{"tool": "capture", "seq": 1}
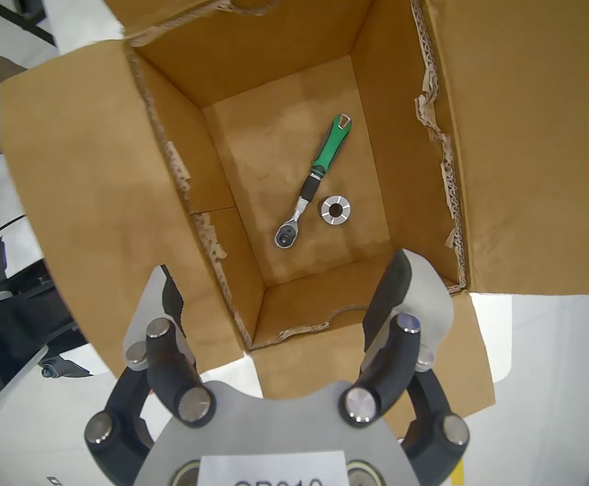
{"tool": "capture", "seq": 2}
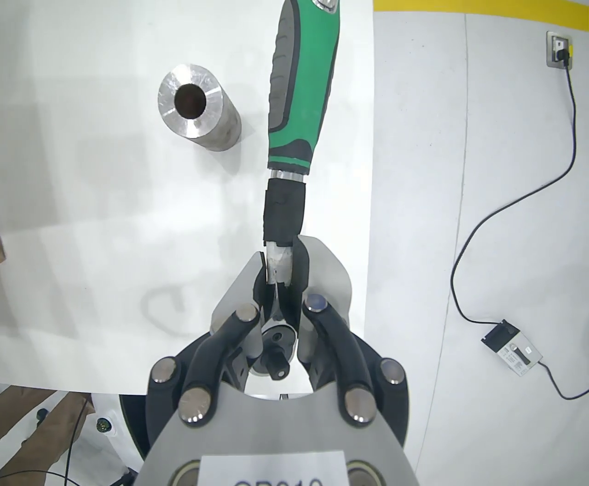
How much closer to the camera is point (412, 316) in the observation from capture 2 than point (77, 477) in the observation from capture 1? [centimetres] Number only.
48.5

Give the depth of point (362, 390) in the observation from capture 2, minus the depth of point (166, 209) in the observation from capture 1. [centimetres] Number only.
-12.3

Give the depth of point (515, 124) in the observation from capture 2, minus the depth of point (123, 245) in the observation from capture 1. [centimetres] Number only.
50.6

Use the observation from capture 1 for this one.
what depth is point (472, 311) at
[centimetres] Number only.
20.5

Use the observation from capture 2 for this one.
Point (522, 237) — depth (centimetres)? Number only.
76.9

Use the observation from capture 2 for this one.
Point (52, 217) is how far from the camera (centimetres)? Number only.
19.1

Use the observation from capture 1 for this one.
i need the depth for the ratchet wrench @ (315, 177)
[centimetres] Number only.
32.0

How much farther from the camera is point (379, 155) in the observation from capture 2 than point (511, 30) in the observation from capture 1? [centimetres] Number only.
59.1

